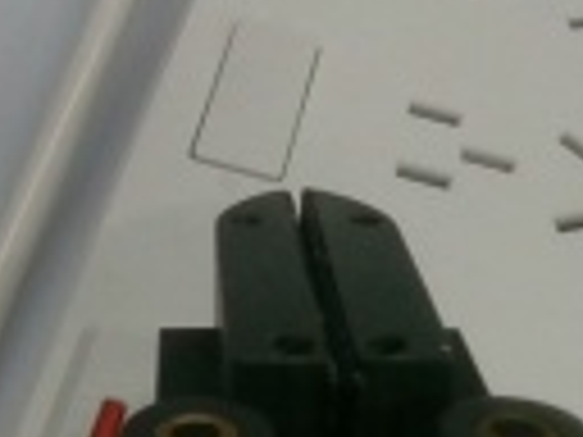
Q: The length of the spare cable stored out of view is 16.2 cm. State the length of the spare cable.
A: The spare cable is 16.2 cm long.
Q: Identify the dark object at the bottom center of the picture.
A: A black two-fingered gripper
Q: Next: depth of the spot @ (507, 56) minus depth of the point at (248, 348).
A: Approx. 8.8 centimetres
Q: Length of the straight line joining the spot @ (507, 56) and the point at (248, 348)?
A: Approx. 10.3 centimetres
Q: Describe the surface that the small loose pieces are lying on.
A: A flat, whitish surface
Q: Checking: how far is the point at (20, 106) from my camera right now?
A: Approx. 17.3 centimetres
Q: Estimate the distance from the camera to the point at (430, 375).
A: Approx. 7.9 centimetres
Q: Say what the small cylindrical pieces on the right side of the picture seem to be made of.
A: They seem to be made of grey metal.
